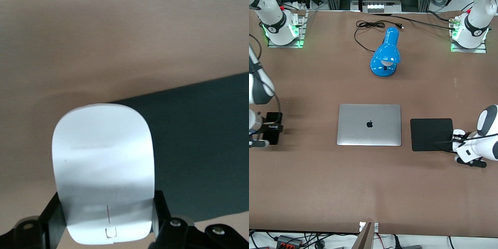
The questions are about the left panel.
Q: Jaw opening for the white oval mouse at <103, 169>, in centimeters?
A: 6.0
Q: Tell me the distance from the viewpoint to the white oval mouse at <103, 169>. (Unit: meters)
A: 0.137
